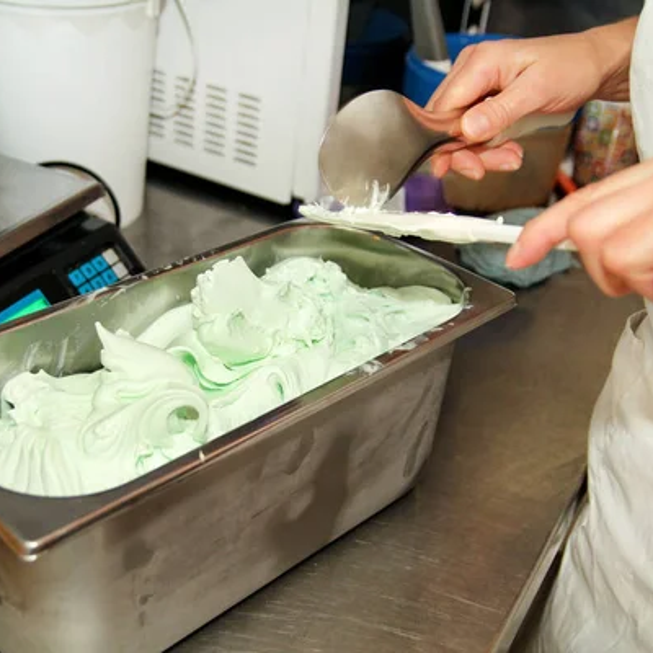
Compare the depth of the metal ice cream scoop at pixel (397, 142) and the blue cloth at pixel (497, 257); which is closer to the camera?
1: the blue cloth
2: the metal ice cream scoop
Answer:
2
